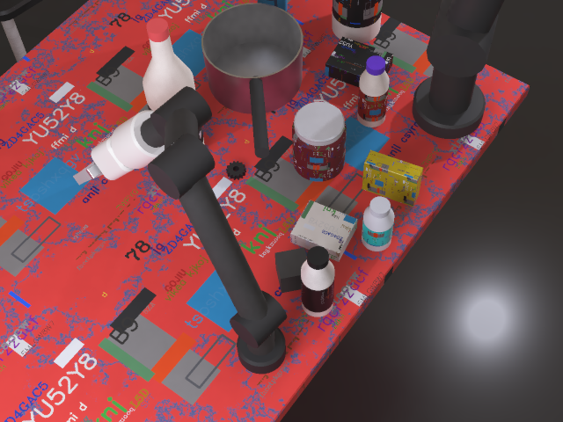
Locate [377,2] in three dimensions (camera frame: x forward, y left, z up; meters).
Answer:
(1.579, -0.166, 0.359)

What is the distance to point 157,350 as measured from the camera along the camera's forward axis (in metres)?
1.33

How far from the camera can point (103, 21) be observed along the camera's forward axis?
1.69 metres

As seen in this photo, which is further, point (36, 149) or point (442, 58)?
point (36, 149)

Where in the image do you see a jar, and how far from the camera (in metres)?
(318, 141), 1.396 metres

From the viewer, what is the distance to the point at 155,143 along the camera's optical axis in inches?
47.15

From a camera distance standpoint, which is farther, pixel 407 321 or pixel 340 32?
pixel 407 321

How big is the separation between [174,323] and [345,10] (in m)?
0.62

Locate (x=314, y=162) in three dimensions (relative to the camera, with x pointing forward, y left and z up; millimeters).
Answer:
(1435, -52, 76)

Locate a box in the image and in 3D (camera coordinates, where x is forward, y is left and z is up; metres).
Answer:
(324, 229), at (1.405, -0.065, -0.029)

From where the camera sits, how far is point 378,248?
1.41 meters

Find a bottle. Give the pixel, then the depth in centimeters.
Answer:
(318,282), 127.0 centimeters

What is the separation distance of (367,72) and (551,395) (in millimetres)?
932

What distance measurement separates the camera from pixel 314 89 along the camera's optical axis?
159.1 centimetres

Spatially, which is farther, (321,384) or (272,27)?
(321,384)

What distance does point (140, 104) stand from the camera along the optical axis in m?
1.58

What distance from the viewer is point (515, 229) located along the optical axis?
2218 millimetres

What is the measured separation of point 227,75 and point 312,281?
0.41 meters

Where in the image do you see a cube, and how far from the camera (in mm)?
(289, 268), 1350 mm

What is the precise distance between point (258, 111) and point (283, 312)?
1.170ft

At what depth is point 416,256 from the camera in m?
2.19
